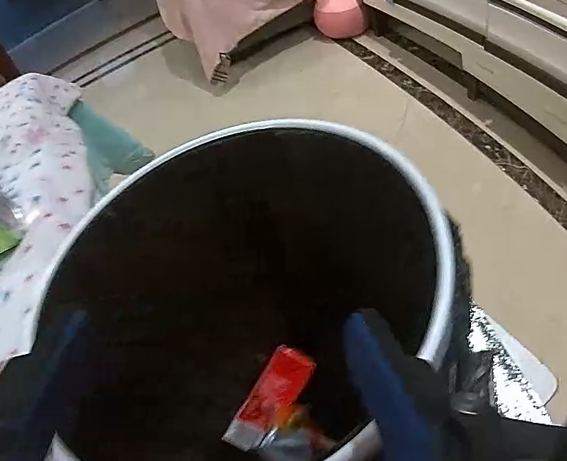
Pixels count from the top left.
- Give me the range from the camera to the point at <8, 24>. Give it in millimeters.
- Close to 2859 mm.
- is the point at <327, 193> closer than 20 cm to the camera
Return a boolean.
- False
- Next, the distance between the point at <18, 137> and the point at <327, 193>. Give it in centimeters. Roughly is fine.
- About 37 cm, straight-line.
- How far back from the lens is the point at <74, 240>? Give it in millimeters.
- Roughly 234 mm from the viewpoint.
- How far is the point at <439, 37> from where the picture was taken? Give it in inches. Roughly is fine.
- Looks like 37 in.
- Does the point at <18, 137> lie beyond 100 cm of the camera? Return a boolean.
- False
